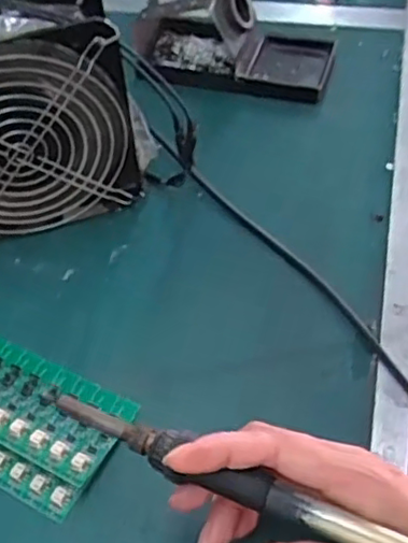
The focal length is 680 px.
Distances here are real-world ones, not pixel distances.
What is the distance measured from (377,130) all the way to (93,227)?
0.766 ft

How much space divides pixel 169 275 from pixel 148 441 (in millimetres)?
185

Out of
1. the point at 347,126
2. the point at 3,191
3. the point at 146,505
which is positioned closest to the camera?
the point at 146,505

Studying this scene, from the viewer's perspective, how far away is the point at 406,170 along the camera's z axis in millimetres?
500

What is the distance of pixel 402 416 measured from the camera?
380 mm

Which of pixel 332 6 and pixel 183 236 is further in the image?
pixel 332 6

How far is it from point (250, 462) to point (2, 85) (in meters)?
0.256

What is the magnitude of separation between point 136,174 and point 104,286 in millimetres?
84

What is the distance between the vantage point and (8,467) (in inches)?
14.46

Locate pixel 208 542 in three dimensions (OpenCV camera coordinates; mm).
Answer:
(2, 123, 307)

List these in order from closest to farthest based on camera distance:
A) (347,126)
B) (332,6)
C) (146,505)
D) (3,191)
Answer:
(146,505) → (3,191) → (347,126) → (332,6)

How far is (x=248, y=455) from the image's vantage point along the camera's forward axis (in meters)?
0.285

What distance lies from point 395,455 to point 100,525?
0.526 feet

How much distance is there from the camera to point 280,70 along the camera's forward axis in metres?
0.584

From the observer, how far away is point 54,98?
408 millimetres

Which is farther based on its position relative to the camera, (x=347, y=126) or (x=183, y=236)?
(x=347, y=126)

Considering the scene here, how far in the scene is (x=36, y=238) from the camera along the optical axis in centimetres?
47.6

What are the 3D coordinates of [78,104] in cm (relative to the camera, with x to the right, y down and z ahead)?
(-7.8, -10.3, 41.7)

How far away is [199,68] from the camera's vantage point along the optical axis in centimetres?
59.4

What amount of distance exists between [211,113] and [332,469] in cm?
36.3

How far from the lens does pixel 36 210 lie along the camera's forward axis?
466 millimetres

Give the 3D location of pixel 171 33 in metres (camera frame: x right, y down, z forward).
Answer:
(-0.031, -0.218, 0.629)

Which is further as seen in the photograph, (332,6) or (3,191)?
(332,6)
